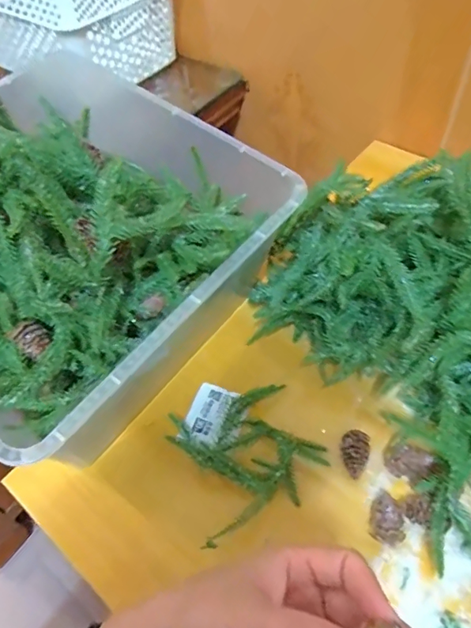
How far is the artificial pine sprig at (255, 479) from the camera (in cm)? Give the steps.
Edge pixels: (283, 385), (204, 548)
Actual size ≈ 14.7 cm
Size in pixels = sqrt((283 - 204)^2 + (548 - 385)^2) = 181 px
Focal length ≈ 470 px
Distance from the camera = focal length * actual size / size in pixels = 470 * 14.7 / 181 = 38.2 cm
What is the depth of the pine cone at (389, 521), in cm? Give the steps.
Edge pixels: (386, 491), (387, 543)
Actual size ≈ 3.8 cm
Size in pixels = sqrt((387 - 386)^2 + (543 - 491)^2) = 52 px
Distance from the camera = focal length * actual size / size in pixels = 470 * 3.8 / 52 = 34.3 cm
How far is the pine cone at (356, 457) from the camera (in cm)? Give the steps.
Edge pixels: (355, 429), (355, 480)
Actual size ≈ 4.0 cm
Size in pixels = 480 - 429 = 51 px
Distance from the camera = focal length * actual size / size in pixels = 470 * 4.0 / 51 = 36.9 cm
